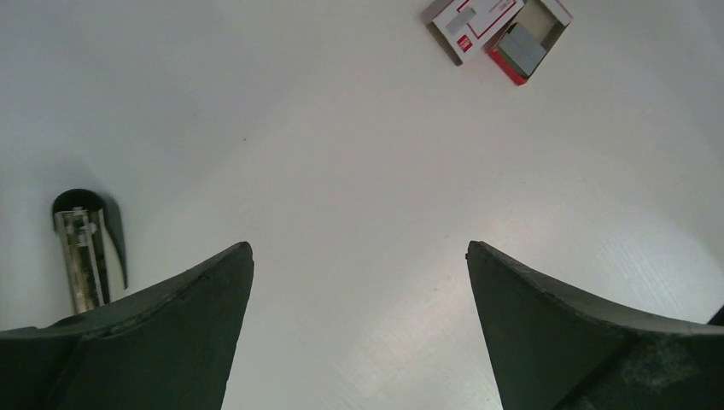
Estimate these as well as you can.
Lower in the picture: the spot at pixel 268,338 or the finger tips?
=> The spot at pixel 268,338.
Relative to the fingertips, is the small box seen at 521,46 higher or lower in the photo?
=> Higher.
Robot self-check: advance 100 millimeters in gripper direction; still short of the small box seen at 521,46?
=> Yes.
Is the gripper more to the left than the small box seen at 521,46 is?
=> Yes.
